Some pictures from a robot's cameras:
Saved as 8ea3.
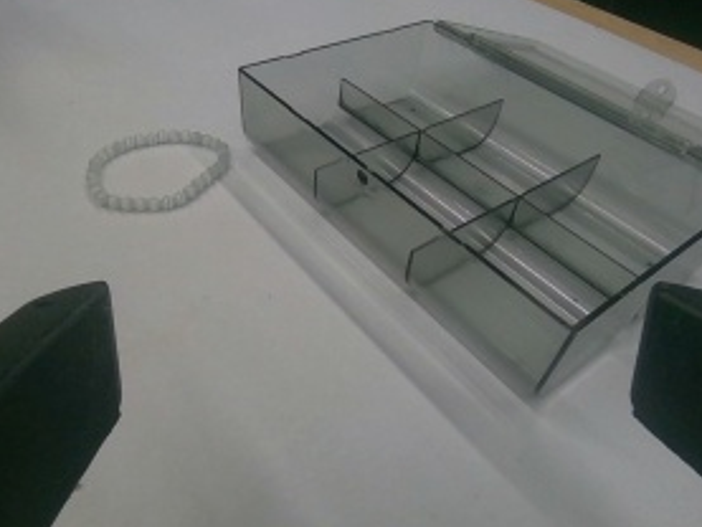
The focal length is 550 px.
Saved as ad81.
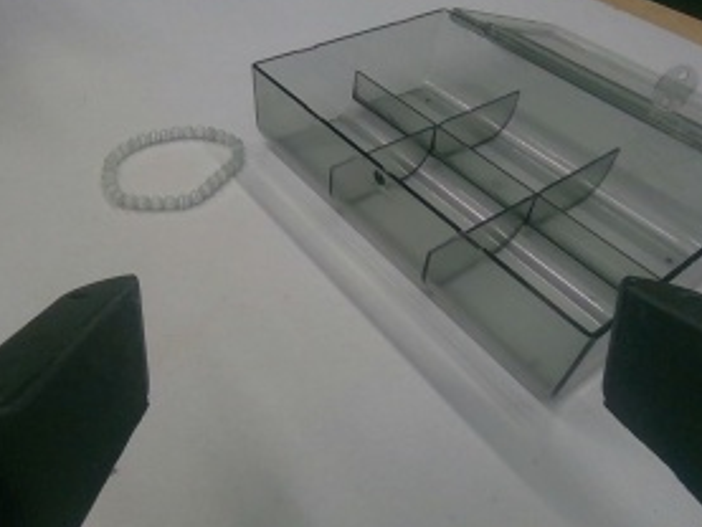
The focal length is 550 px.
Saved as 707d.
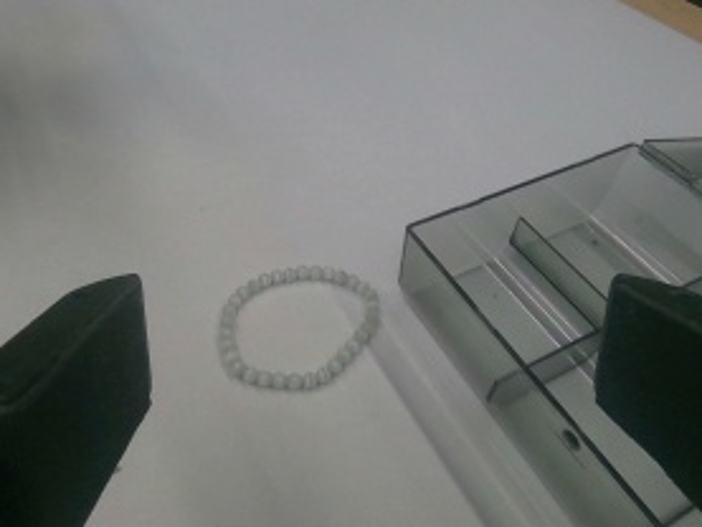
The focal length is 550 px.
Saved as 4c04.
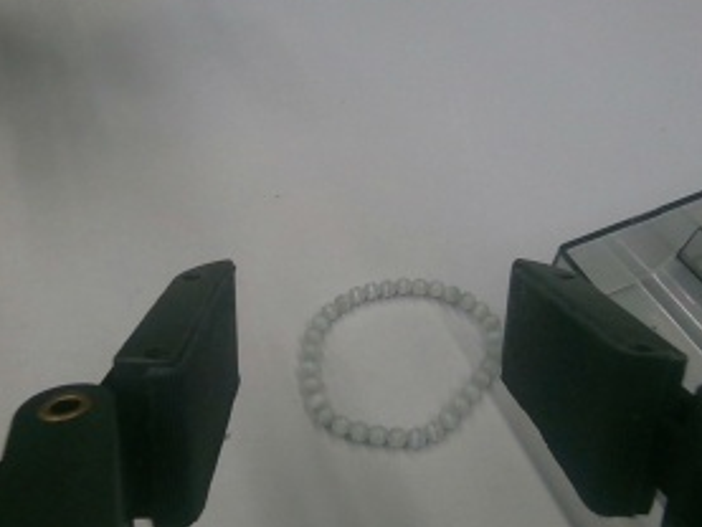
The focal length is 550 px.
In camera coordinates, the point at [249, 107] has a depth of 26.1 centimetres.
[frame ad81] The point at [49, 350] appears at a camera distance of 6.7 centimetres.
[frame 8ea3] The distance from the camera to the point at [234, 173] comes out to 26.6 centimetres.
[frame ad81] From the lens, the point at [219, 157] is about 27.0 centimetres away.
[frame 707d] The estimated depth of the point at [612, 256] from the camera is 26.9 centimetres.
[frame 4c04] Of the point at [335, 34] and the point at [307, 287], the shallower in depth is the point at [307, 287].
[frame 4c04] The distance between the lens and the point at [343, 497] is 16.0 centimetres.
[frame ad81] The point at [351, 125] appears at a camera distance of 29.6 centimetres.
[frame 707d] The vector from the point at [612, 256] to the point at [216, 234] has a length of 18.8 centimetres.
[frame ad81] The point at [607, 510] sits 17.0 centimetres from the camera.
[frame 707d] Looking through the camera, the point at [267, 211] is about 27.5 centimetres away.
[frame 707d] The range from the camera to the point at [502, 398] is 19.5 centimetres.
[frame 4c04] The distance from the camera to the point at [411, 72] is 27.8 centimetres.
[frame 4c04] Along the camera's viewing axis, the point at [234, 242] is 21.4 centimetres out.
